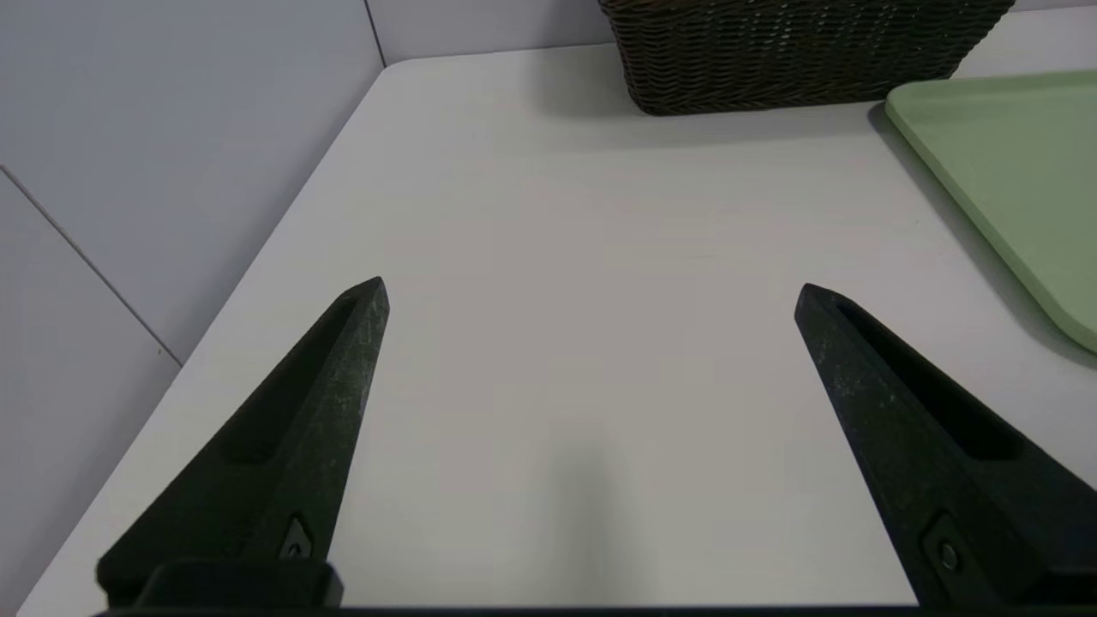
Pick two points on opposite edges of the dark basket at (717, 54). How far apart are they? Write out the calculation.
Real span ≈ 23.9 cm
Edges: (621, 57), (963, 57)
Apparent span = 963 - 621 = 342 px
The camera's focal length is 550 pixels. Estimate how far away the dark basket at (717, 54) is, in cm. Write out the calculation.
Depth = focal length * real span / apparent span = 550 * 23.9 / 342 = 38.4 cm
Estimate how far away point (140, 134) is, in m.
0.279
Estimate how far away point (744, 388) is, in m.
0.245
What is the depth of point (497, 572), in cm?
20.0
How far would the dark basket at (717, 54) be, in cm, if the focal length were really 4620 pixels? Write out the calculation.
Depth = focal length * real span / apparent span = 4620 * 23.9 / 342 = 322.9 cm
